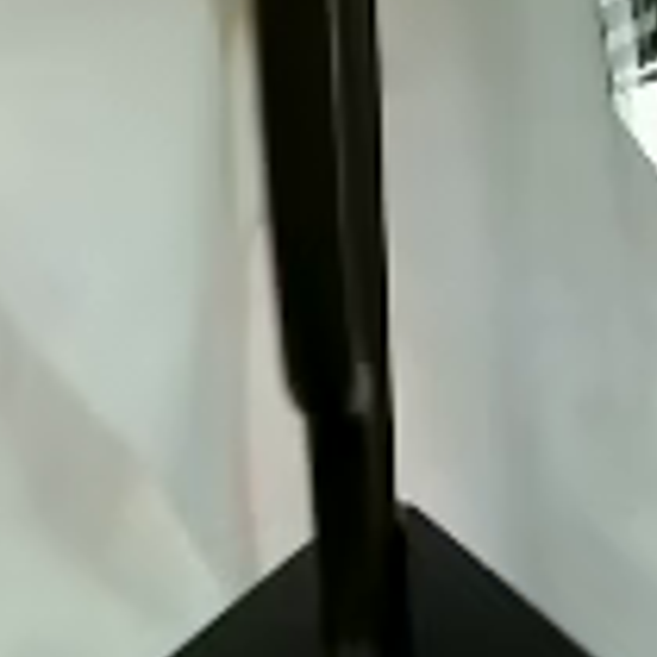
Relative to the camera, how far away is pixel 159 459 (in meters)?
0.29

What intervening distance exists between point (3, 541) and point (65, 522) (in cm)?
1.2

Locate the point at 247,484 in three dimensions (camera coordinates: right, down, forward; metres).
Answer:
(-0.016, 0.031, 0.295)

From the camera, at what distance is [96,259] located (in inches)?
11.41

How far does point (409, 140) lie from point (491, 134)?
19mm

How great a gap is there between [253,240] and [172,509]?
0.182 feet

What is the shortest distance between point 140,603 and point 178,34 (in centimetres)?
11.1

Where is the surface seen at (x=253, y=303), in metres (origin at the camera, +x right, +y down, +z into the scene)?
(-0.015, -0.005, 0.298)

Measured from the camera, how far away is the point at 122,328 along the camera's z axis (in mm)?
290

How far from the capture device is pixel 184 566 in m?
0.29

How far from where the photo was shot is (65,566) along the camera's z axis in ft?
0.93

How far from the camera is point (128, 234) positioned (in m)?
0.29

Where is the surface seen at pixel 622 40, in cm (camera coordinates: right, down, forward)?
(6.5, -6.4, 33.1)

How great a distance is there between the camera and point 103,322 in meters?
0.29

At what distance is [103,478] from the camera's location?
287mm

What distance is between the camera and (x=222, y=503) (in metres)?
0.29

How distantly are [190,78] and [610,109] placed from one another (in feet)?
0.31

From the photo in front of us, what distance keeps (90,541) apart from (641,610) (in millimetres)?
120
